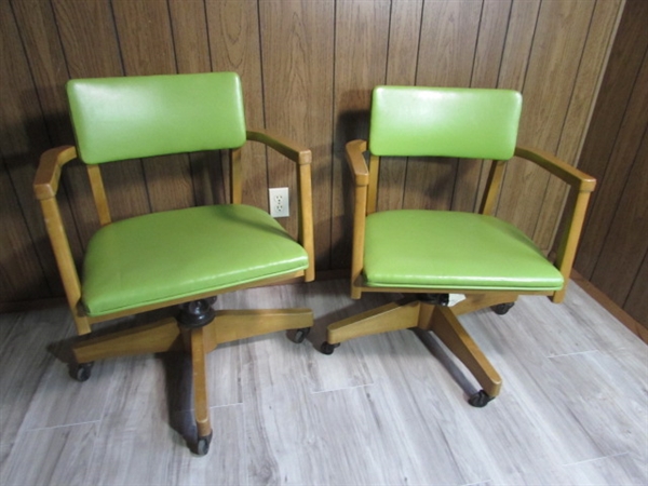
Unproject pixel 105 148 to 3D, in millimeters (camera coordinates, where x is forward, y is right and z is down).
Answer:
(1150, -582, -251)

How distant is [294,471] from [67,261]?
73 cm

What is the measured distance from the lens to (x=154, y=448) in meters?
1.12

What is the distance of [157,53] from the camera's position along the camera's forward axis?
4.21 feet

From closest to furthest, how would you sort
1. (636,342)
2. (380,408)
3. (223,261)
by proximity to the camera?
(223,261)
(380,408)
(636,342)

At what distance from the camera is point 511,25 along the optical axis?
1.42 meters

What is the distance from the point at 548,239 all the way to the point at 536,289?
0.91 metres

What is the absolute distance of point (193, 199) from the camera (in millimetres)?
1532

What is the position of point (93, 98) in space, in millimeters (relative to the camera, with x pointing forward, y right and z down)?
(1103, -588, -367)

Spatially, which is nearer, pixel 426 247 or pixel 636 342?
pixel 426 247

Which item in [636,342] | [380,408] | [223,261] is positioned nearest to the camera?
[223,261]

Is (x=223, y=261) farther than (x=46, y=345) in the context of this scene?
No

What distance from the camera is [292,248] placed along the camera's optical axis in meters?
1.10

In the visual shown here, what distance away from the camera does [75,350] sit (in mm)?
1251

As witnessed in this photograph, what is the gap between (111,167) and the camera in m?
1.42

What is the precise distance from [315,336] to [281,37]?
3.19 feet

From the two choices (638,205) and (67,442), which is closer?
(67,442)

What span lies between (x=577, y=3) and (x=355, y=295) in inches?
47.6

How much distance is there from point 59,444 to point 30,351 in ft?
1.39

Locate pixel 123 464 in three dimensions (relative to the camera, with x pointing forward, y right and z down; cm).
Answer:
(108, -50, 55)

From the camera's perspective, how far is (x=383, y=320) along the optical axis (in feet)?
4.60

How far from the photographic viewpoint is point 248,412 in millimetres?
1215

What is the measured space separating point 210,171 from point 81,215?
458mm
